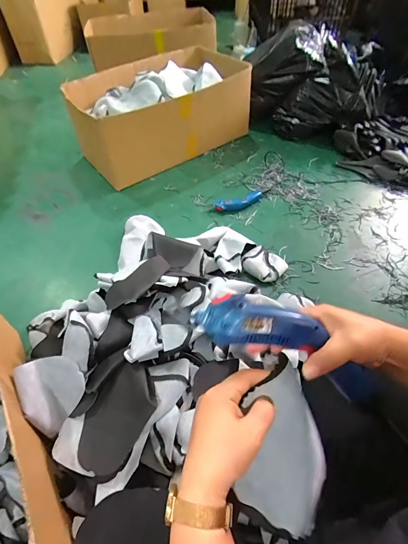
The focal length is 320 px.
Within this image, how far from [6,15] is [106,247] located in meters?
1.977

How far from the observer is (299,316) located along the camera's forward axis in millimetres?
335

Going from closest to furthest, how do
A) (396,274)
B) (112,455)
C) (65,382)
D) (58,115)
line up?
(112,455) < (65,382) < (396,274) < (58,115)

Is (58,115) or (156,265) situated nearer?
(156,265)

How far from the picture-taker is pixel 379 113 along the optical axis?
1.614 meters

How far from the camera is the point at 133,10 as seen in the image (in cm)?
201.1

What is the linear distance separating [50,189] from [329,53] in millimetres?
1507

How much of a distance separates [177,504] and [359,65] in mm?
1947

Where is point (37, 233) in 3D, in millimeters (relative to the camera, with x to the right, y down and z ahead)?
(-667, -156, 1273)

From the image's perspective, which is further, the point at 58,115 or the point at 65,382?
the point at 58,115

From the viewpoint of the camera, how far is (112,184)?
1423 mm

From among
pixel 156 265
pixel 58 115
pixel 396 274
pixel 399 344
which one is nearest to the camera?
pixel 399 344

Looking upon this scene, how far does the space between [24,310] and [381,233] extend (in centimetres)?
133.6

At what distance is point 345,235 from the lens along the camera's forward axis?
1221mm

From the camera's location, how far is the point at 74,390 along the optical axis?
664 mm

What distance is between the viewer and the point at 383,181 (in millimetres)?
1432

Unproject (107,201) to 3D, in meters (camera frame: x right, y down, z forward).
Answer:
(-0.415, -0.302, 1.372)

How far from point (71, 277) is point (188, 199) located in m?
0.588

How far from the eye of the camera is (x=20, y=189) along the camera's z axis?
56.17 inches

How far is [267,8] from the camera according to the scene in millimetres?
2111

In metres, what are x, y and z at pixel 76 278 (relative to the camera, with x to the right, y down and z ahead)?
(-0.472, 0.026, 1.175)

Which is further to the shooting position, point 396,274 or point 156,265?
point 396,274

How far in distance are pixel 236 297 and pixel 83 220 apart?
113.1 cm
